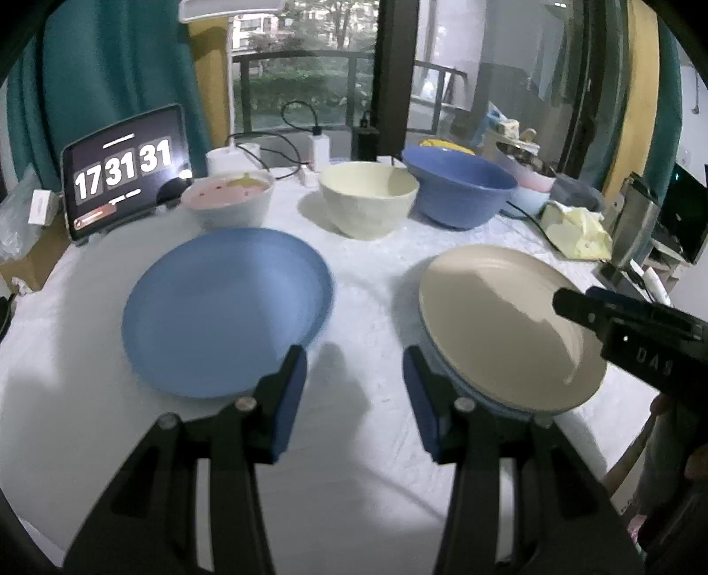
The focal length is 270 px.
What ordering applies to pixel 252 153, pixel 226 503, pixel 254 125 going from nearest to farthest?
pixel 226 503 → pixel 252 153 → pixel 254 125

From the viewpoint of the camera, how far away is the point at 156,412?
0.474 ft

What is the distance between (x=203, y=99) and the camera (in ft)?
1.059

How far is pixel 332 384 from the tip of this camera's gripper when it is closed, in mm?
64

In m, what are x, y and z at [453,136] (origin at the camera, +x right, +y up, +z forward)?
(0.284, 0.416, 0.635)

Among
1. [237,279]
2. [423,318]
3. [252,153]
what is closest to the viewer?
[423,318]

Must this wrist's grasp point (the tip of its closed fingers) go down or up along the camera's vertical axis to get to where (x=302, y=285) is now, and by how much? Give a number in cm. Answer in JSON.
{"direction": "up", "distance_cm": 3.4}

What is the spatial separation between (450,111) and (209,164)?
59.6 cm

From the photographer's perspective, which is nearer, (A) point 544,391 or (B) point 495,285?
(A) point 544,391

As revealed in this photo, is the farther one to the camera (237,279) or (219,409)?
(237,279)

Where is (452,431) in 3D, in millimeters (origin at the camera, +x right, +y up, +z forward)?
(30, -44, 69)

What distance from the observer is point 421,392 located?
90mm

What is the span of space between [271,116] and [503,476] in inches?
27.17

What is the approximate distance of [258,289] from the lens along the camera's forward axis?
0.797 ft

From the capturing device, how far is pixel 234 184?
336 mm

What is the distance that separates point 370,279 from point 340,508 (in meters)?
0.201

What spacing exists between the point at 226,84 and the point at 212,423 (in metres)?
0.483

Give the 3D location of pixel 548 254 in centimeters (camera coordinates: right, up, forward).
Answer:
(28.9, 4.6, 32.0)

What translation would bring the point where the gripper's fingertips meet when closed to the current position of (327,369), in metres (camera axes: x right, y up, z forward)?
(-0.018, -0.026, 0.061)

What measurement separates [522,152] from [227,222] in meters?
0.475

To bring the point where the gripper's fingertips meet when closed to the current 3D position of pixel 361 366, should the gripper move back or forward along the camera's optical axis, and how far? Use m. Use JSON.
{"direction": "forward", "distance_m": 0.064}

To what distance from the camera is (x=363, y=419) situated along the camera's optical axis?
0.164 m

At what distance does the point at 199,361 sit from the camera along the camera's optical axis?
179 millimetres

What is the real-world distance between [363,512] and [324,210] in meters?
0.345

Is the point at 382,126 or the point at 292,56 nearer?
the point at 292,56

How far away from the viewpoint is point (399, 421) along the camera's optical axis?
16.4 cm

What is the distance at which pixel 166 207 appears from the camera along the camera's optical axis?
344 mm
